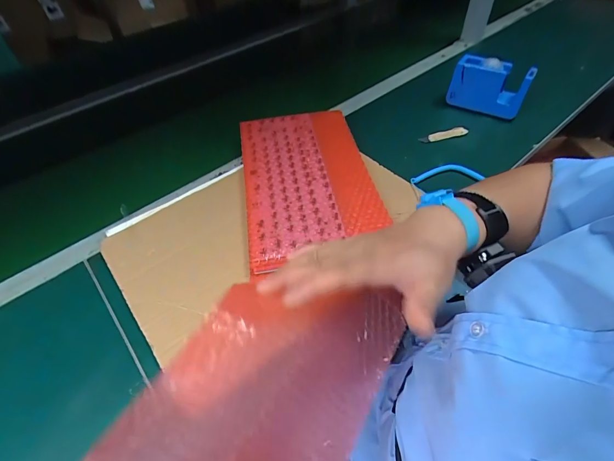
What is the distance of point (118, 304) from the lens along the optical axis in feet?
1.295

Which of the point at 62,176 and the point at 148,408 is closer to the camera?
the point at 148,408

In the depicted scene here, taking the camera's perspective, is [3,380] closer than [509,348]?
No

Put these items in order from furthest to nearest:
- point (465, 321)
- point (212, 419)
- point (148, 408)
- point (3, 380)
point (3, 380) → point (465, 321) → point (212, 419) → point (148, 408)

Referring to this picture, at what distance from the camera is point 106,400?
0.340 m

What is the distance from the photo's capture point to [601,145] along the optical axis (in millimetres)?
1458

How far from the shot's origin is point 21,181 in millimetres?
658

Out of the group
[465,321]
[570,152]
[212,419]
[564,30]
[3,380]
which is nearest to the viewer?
[212,419]

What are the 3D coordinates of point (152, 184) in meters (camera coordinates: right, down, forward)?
(-0.363, -0.109, 0.766)

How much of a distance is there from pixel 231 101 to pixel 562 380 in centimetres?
107.5

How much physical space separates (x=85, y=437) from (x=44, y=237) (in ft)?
1.855

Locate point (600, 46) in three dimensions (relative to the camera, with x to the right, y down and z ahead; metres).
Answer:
(1.001, -0.626, 1.117)

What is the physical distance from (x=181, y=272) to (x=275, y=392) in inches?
9.79

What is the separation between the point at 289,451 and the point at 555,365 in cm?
18.7

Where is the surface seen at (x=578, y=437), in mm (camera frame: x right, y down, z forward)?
(135, 103, 163)

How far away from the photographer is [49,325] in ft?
1.286

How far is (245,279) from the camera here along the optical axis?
411 mm

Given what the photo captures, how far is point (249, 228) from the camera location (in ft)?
1.414

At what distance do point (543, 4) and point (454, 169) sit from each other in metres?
0.908

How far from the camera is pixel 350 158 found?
51.8 centimetres

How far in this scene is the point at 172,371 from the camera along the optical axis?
188 millimetres

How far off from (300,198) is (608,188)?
1.062 feet

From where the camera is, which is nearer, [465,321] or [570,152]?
[465,321]
